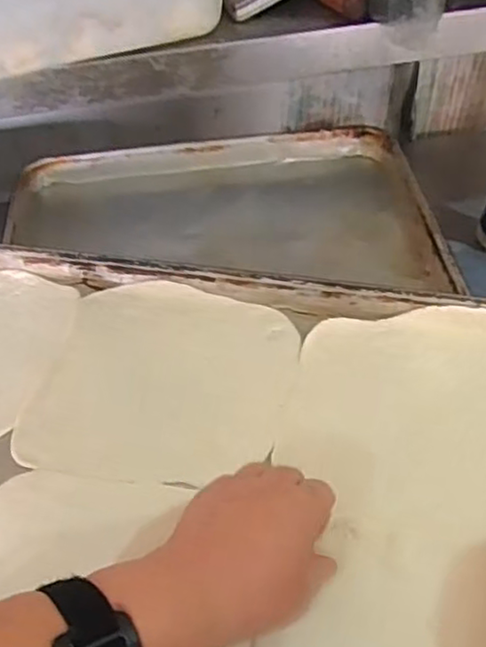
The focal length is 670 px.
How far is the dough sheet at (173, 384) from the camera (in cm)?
50.8
